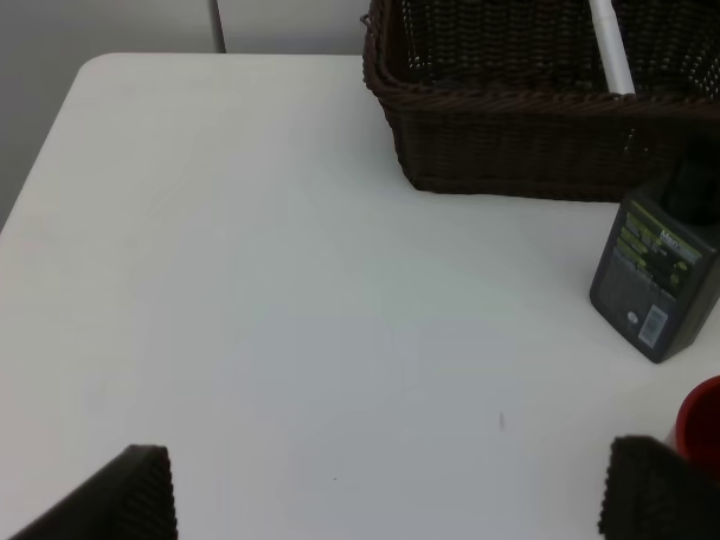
| left or right from the fingertips to the red round cup at (709, 419) | right |
| hand move to the deep dark brown wicker basket at (496, 103) (cm; count right and up and forward as positive) | +8, +0, +37 |
| lateral gap from the gripper to the bottle at (673, 254) (cm; use signs: + is right) | +16 |
| the red round cup at (709, 419) approach depth from the jaw tips (cm) | 21 |
| forward TCP travel left to the bottle at (673, 254) (cm) | 27 |
